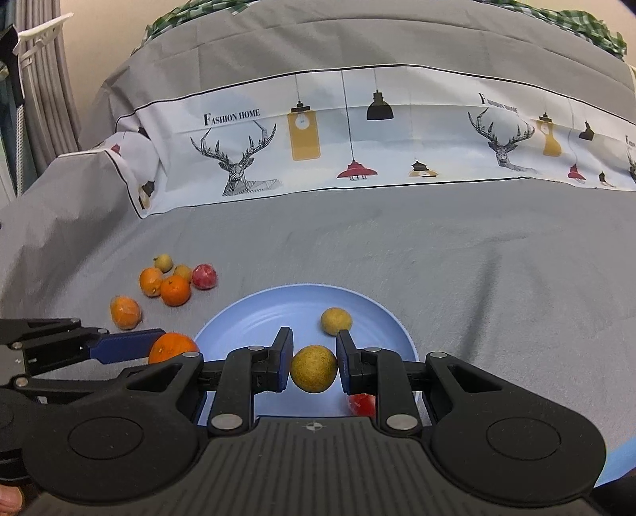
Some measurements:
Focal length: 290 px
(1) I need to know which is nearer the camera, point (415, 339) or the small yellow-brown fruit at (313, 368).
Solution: That would be the small yellow-brown fruit at (313, 368).
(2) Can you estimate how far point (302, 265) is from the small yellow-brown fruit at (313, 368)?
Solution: They're about 26.2 cm apart.
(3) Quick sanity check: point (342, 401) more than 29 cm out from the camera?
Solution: No
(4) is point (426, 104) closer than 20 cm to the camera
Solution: No
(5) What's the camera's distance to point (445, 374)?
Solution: About 7.7 cm.
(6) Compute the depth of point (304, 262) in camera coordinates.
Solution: Maybe 38.3 cm.
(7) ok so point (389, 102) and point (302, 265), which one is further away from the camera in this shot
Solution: My answer is point (389, 102).
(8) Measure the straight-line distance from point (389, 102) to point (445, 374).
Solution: Best guess: 61.3 cm.
